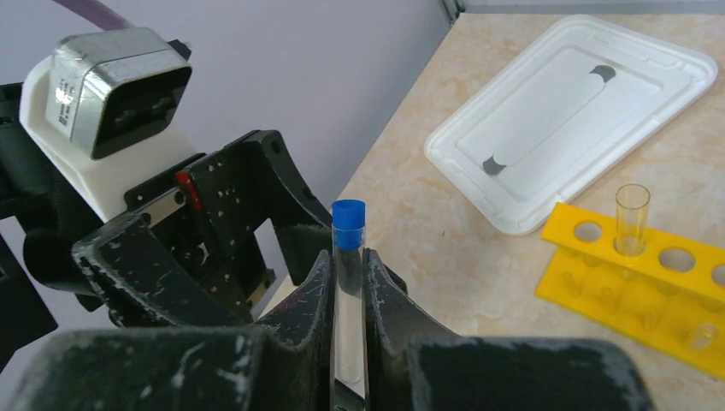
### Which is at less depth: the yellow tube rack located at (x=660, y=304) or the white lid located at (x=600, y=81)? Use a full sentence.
In this photo, of the yellow tube rack located at (x=660, y=304) and the white lid located at (x=600, y=81), the one closer to the camera is the yellow tube rack.

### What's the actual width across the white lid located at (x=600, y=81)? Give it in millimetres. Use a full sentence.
The white lid located at (x=600, y=81) is roughly 299 mm across.

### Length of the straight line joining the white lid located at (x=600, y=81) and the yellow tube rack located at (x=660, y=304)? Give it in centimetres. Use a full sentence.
As the crow flies, the white lid located at (x=600, y=81) to the yellow tube rack located at (x=660, y=304) is 28.7 cm.

